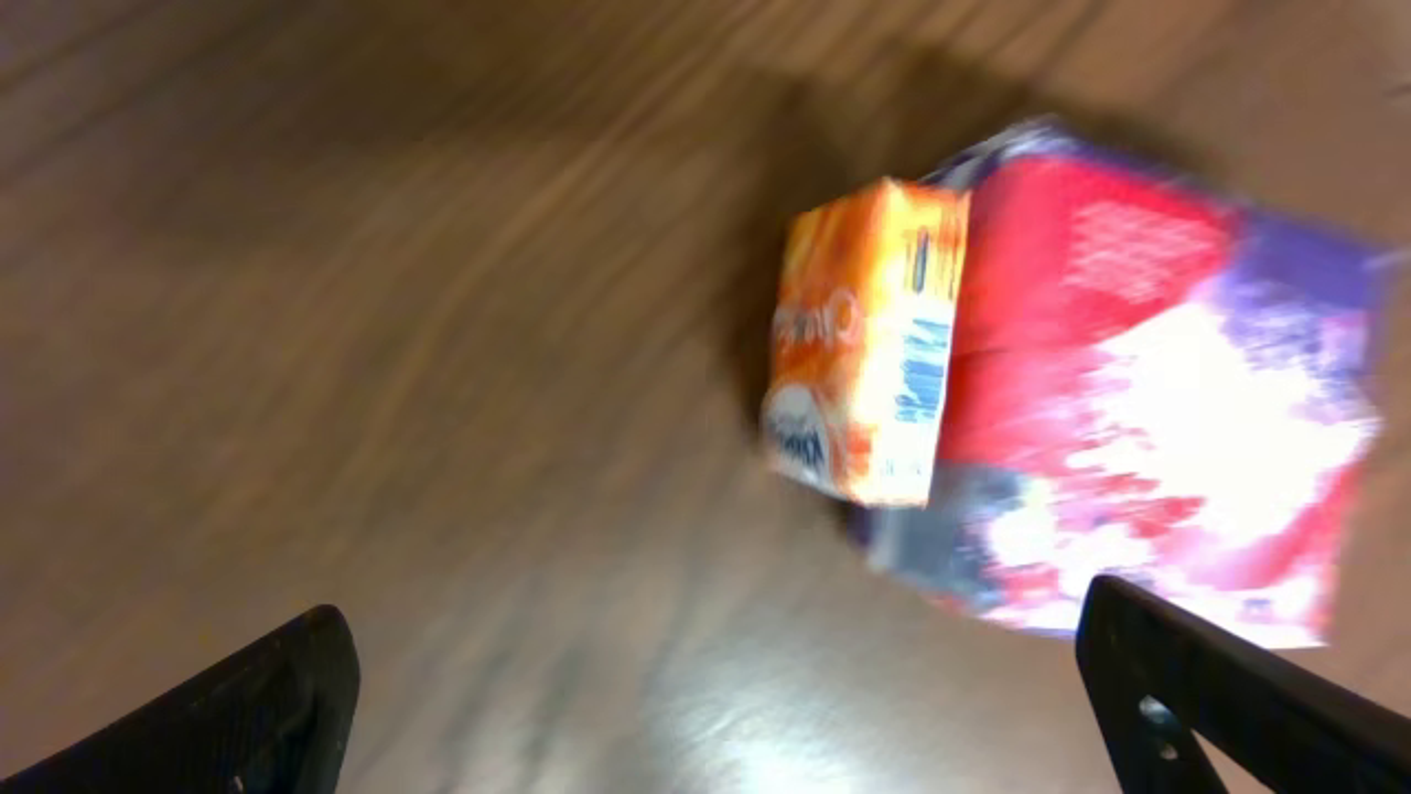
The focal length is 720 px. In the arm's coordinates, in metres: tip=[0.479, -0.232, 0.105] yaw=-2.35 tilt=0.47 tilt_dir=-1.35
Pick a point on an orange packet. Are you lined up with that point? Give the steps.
Orange packet: at (874, 254)
Spot straight below the gripper: (592, 500)
Gap right in the picture ≈ 0.057 m
Gap up in the picture ≈ 0.065 m
Picture right, in the arm's axes = (cos(yaw), sin(yaw)) = (cos(-2.35), sin(-2.35)) = (-0.703, -0.711)
Picture up, in the arm's axes = (-sin(yaw), cos(yaw)) = (0.711, -0.703)
Move = gap right × picture right + gap up × picture up = 0.057 × (-0.703, -0.711) + 0.065 × (0.711, -0.703) = (0.006, -0.086) m
Goal = tip + move = (0.479, -0.232) + (0.006, -0.086) = (0.485, -0.318) m
Length of the move = √(0.006² + (-0.086)²) = 0.086 m
Lined up (within 0.02 m)? 0.086 ≥ 0.02, so no
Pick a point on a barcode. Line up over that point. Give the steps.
Barcode: at (929, 338)
Spot straight below the gripper: (592, 500)
Gap right in the picture ≈ 0.071 m
Gap up in the picture ≈ 0.046 m
Picture right, in the arm's axes = (cos(yaw), sin(yaw)) = (cos(-2.35), sin(-2.35)) = (-0.703, -0.711)
Picture up, in the arm's axes = (-sin(yaw), cos(yaw)) = (0.711, -0.703)
Move = gap right × picture right + gap up × picture up = 0.071 × (-0.703, -0.711) + 0.046 × (0.711, -0.703) = (-0.017, -0.083) m
Goal = tip + move = (0.479, -0.232) + (-0.017, -0.083) = (0.462, -0.315) m
Length of the move = √((-0.017)² + (-0.083)²) = 0.085 m
Lined up to begin with (within 0.02 m)? 0.085 ≥ 0.02, so no
